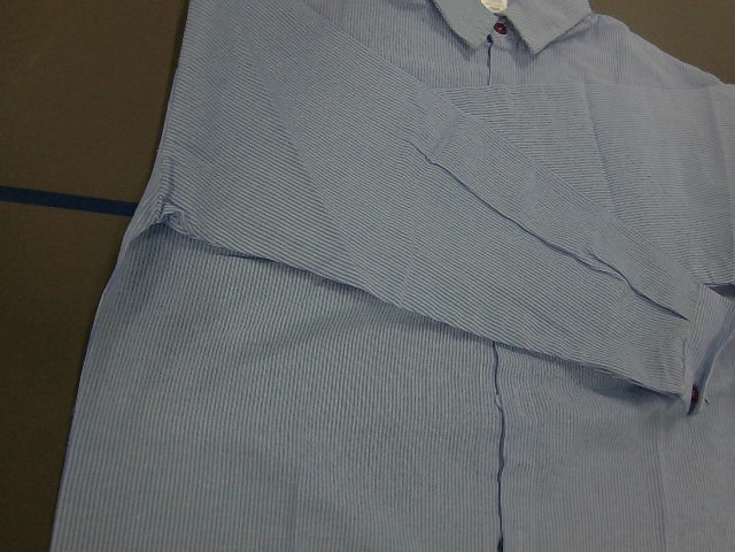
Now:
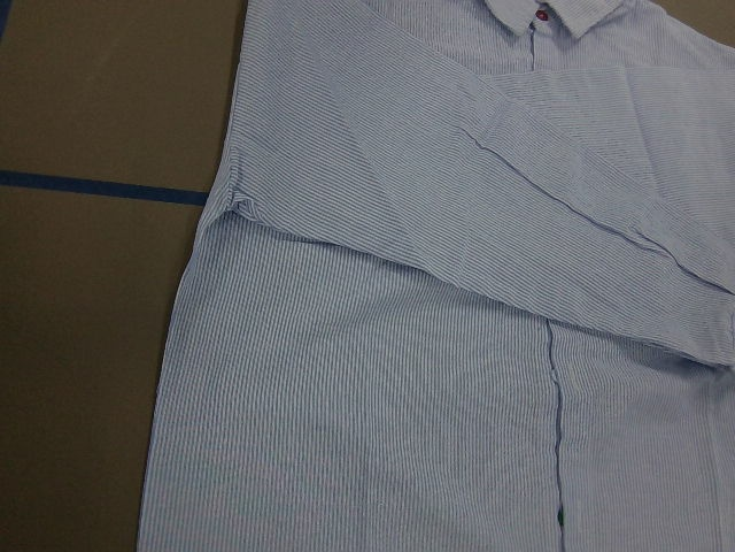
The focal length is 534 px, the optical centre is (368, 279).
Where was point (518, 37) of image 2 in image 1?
[474, 50]
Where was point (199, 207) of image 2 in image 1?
[127, 218]
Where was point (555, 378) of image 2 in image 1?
[499, 404]
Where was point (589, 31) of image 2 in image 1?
[549, 46]
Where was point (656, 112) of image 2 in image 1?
[614, 130]
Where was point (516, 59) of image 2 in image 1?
[471, 72]
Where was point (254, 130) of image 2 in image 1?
[192, 140]
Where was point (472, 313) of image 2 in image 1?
[415, 335]
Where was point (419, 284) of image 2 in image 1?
[360, 303]
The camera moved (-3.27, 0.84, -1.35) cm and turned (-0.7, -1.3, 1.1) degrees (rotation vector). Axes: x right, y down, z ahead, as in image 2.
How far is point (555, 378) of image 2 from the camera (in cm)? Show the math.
Same point in image 1: (499, 404)
Lens distortion: small
Without the rotation = (499, 404) rotated by (0.7, 1.3, -1.1) degrees = (514, 395)
Parallax in x = 514 − 555 = -41 px
Pixels from centre = 514 − 368 = 146 px
Depth = (focal length × move right − pixels from centre × move ahead) / parallax = (534 × (-3.27) − 146 × (-1.35)) / (-41) = (-1746.18 − (-197.1)) / (-41) = -1549.08 / (-41) = 37.8 cm
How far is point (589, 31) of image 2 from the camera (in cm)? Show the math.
Same point in image 1: (549, 46)
Lens distortion: small
Without the rotation = (549, 46) rotated by (0.7, 1.3, -1.1) degrees = (559, 33)
Parallax in x = 559 − 589 = -30 px
Pixels from centre = 559 − 368 = 191 px
Depth = (focal length × move right − pixels from centre × move ahead) / parallax = (534 × (-3.27) − 191 × (-1.35)) / (-30) = (-1746.18 − (-257.85)) / (-30) = -1488.33 / (-30) = 49.6 cm
